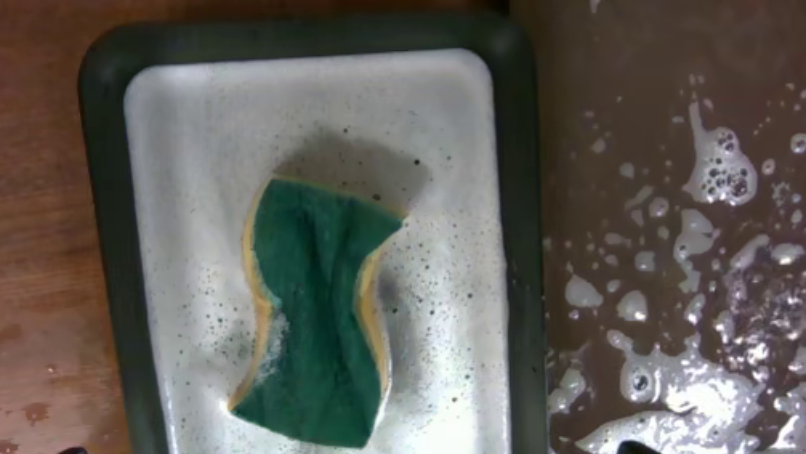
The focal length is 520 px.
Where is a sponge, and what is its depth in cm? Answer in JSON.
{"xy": [318, 231], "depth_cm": 23.6}
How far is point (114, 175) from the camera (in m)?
0.238
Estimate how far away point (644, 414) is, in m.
0.288
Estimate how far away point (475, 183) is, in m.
0.261
